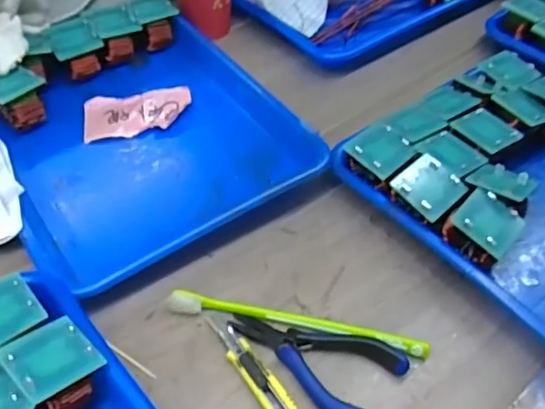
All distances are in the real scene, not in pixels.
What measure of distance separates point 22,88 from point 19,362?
289 mm

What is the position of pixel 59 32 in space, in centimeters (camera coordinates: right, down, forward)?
(-21.5, -17.3, 58.5)

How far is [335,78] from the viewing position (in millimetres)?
629

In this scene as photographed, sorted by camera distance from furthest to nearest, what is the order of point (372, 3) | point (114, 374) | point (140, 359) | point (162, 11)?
point (372, 3), point (162, 11), point (140, 359), point (114, 374)

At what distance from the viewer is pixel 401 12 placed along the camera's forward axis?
71.4cm

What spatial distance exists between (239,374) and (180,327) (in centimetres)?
5.8

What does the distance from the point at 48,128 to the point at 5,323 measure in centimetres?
25.4

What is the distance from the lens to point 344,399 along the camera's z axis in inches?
14.32

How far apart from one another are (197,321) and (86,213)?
14.9 centimetres

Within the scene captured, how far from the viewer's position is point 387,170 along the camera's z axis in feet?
1.50

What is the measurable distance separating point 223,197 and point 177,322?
0.12 m

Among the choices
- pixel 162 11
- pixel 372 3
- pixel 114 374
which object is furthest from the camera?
pixel 372 3

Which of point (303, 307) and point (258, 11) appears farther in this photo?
point (258, 11)

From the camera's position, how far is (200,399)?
0.37 metres

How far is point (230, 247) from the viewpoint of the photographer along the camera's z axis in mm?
456

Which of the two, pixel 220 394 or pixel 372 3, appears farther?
pixel 372 3

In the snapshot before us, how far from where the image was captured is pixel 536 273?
441 mm

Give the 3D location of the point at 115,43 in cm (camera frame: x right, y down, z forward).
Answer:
(-16.5, -16.8, 60.7)

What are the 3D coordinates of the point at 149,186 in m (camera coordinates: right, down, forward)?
(-0.109, -0.015, 0.501)

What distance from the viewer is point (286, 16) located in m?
0.65

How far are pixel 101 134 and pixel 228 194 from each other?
0.497 feet

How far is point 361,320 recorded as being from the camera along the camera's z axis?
1.373 feet

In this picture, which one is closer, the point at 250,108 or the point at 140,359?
the point at 140,359
